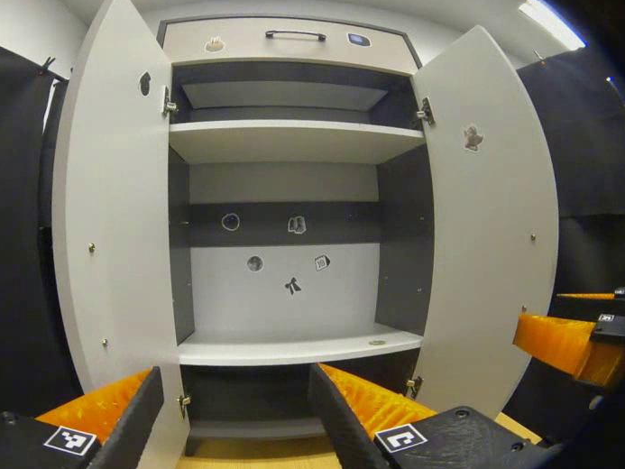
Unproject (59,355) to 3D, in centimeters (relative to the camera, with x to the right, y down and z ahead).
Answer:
(-80.3, 46.4, 59.4)

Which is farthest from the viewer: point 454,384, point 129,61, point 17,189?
point 17,189

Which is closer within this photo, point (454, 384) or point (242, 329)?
point (454, 384)

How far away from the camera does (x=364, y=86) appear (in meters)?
0.545

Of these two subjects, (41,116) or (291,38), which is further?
(41,116)

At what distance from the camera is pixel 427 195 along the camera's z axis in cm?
52.5

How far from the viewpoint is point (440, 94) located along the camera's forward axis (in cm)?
40.9

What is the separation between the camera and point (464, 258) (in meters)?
0.415

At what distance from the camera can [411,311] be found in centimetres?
58.4

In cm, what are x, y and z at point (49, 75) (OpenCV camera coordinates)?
(-87.9, -70.0, 55.4)

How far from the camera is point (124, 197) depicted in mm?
271

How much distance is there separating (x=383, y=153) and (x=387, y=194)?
0.129 metres

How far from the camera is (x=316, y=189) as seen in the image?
0.732m

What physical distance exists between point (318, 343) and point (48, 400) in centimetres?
91.4

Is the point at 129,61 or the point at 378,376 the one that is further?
the point at 378,376

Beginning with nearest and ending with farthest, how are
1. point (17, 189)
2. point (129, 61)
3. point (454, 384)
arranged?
point (129, 61), point (454, 384), point (17, 189)

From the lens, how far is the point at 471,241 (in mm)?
398

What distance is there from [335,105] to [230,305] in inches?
25.12

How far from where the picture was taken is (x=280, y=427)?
518 millimetres

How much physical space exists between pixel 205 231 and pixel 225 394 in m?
0.460

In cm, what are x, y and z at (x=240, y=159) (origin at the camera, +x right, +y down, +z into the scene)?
(-16.1, -20.2, 63.9)

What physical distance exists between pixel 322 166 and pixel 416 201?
0.905 feet

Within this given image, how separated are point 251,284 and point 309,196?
0.961 feet
